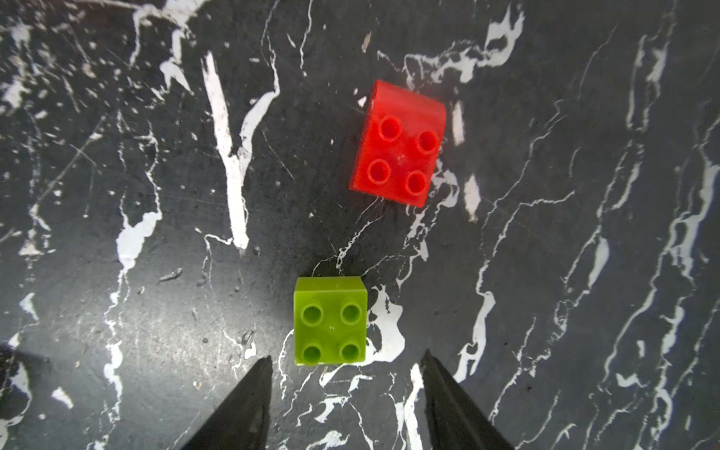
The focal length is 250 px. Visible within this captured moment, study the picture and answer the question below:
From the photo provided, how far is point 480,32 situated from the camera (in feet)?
0.401

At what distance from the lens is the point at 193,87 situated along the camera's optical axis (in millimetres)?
110

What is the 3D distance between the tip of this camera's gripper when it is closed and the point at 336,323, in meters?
0.019

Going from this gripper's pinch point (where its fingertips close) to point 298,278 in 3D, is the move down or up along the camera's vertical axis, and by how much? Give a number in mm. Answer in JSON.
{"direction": "up", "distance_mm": 28}

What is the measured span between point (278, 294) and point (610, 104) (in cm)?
19.8

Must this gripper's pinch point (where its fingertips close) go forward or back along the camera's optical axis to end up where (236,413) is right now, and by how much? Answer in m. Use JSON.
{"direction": "back", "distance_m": 0.027}

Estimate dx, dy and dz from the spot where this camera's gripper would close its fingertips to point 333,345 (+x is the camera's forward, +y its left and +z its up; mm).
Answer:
(13, 8, 4)

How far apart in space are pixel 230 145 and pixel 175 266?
0.059 meters

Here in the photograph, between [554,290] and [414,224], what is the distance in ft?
0.303

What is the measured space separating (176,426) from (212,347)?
43 mm

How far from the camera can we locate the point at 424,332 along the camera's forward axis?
0.138 meters

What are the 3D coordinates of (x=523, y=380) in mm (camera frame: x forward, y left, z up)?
(149, -103, -84)

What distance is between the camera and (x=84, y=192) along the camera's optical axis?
0.361 ft

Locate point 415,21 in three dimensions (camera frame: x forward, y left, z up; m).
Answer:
(0.118, -0.031, 0.090)

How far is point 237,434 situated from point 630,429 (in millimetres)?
244

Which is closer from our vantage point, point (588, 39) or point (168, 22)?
point (168, 22)

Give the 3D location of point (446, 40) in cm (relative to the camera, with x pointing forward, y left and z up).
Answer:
(12.1, -4.6, 8.4)

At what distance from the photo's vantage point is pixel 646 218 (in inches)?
5.75

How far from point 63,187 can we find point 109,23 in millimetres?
67

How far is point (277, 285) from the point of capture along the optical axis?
12.5 cm

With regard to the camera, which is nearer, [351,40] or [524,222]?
[351,40]

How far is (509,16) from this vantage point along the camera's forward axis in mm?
123

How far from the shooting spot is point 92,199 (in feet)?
0.363

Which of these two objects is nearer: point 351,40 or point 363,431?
point 351,40

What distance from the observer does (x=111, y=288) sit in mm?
116
